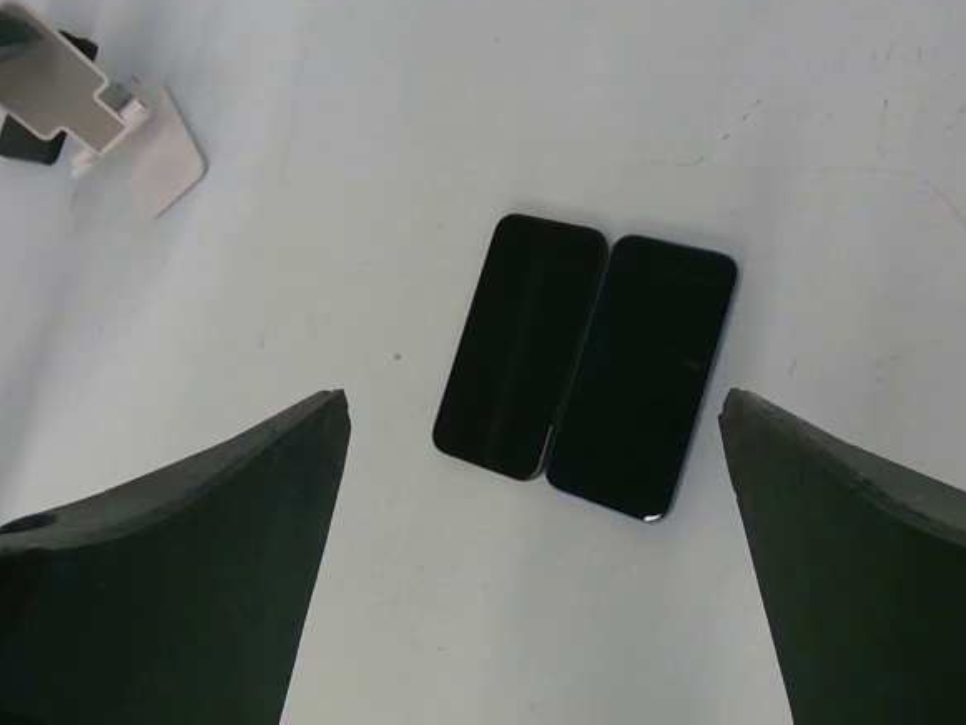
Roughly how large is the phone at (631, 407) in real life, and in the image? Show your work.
True span ~ 14.3 cm
Edge pixels: (602, 504), (680, 246)
Span in the image = sqrt((680 - 602)**2 + (504 - 246)**2) = 270 px
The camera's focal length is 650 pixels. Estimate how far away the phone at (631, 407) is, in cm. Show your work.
Distance = focal length * true span / span in the image = 650 * 14.3 / 270 = 34.4 cm
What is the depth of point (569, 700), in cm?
33.4
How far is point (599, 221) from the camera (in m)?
0.38
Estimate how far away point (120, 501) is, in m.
0.09
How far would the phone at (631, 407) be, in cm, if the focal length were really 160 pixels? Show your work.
Distance = focal length * true span / span in the image = 160 * 14.3 / 270 = 8.5 cm
